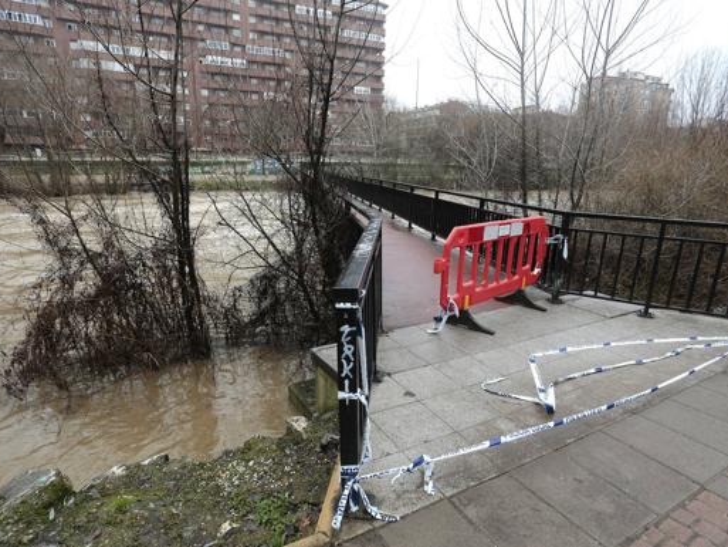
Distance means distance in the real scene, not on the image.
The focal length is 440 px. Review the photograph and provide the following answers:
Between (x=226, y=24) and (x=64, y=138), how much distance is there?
119 inches

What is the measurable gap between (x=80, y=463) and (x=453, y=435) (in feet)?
13.9

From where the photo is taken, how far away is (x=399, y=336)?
447 centimetres

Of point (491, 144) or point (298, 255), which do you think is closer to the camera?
point (298, 255)

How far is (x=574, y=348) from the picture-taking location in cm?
406

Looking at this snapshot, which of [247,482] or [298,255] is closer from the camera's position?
[247,482]

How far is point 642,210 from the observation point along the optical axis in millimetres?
9788

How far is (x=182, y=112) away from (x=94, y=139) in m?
1.22

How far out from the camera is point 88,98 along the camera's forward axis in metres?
6.38

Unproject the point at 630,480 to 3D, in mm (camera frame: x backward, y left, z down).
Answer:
(-2483, -1540, 1194)

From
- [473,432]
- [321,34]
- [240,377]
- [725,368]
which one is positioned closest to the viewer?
[473,432]

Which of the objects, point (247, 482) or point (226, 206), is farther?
point (226, 206)

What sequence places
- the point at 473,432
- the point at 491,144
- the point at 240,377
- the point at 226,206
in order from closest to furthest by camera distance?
the point at 473,432 → the point at 240,377 → the point at 491,144 → the point at 226,206

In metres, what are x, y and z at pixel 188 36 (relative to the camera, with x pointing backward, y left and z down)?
(-6.09, 2.42, -3.26)

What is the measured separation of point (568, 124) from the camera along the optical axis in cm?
980

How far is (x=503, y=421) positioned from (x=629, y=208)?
29.8ft

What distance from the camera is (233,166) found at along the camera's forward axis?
709cm

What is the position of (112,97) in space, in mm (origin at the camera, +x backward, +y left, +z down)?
(-6565, 3705, -2601)

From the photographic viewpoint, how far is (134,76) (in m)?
5.73

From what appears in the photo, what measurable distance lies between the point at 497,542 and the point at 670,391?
228 cm

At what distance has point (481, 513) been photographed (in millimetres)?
2260

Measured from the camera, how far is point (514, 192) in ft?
52.0

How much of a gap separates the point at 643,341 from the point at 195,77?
6906 mm
